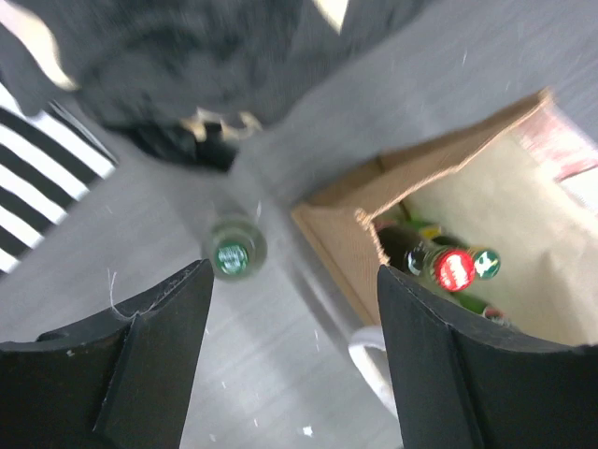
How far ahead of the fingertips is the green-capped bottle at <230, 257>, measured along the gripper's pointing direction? About 82 mm along the axis.
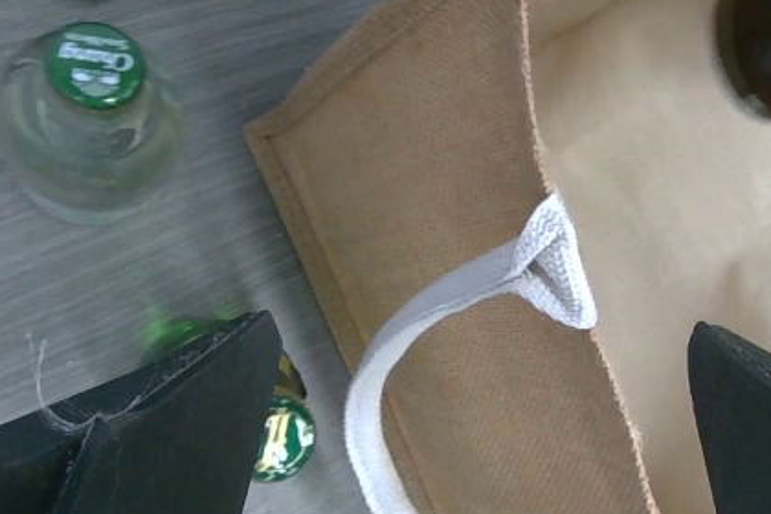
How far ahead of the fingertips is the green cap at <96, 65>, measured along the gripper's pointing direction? About 93 mm along the axis.
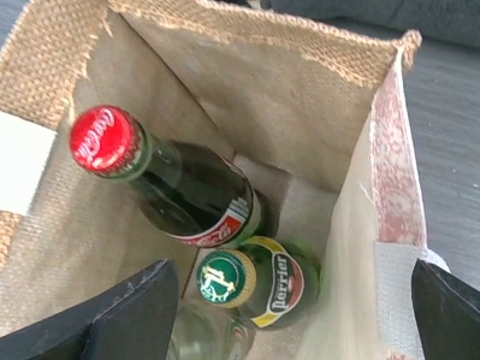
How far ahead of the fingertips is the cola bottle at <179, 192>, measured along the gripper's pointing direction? About 75 mm along the axis.
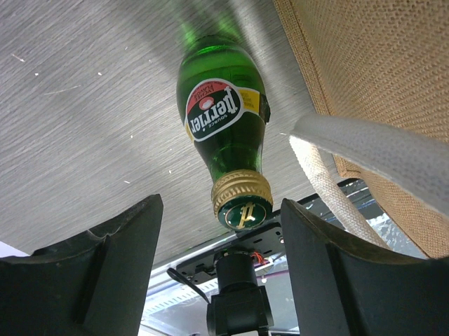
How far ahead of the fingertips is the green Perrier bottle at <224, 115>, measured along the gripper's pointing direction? About 38 mm along the axis.
